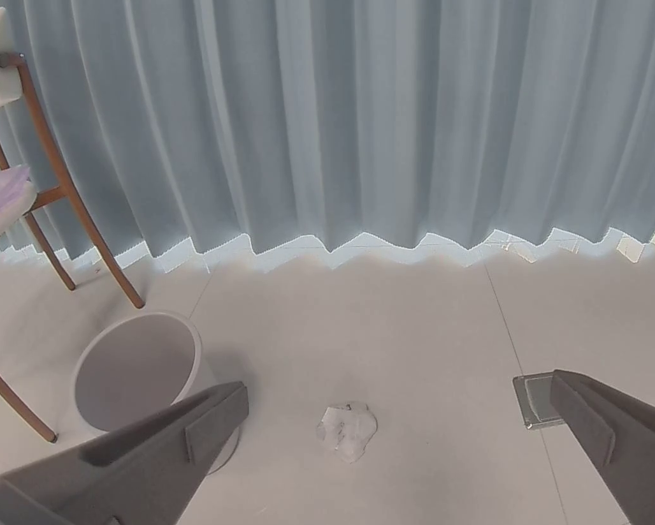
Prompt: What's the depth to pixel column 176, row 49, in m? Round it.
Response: about 0.68 m

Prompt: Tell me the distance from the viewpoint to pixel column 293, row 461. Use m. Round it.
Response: about 0.56 m

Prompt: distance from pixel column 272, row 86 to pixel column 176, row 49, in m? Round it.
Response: about 0.25 m

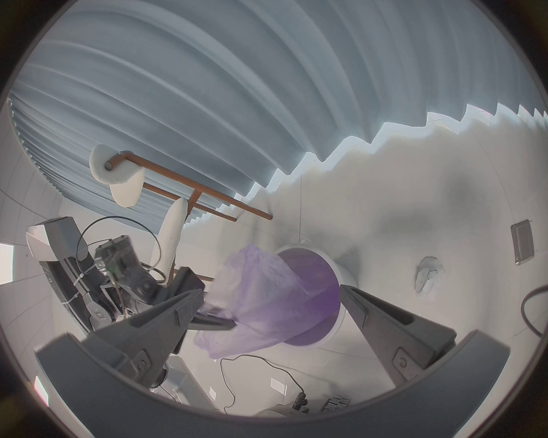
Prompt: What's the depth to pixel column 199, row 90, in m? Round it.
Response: about 0.35 m

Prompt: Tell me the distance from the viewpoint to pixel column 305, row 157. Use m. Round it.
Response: about 0.74 m

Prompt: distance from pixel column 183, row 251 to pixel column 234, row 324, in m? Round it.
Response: about 1.84 m

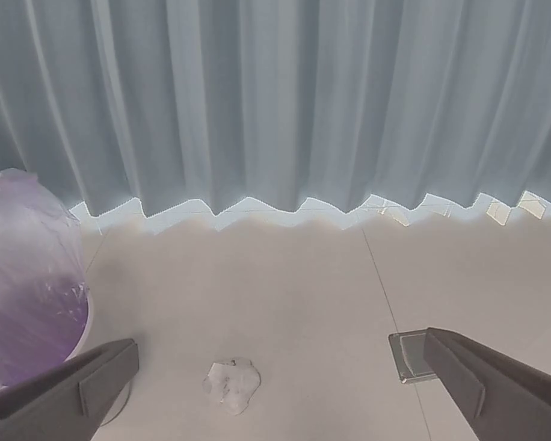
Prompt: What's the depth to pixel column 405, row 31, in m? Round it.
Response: about 0.62 m

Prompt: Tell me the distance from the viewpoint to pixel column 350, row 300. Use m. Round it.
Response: about 0.71 m

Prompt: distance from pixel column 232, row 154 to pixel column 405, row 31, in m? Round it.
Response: about 0.56 m

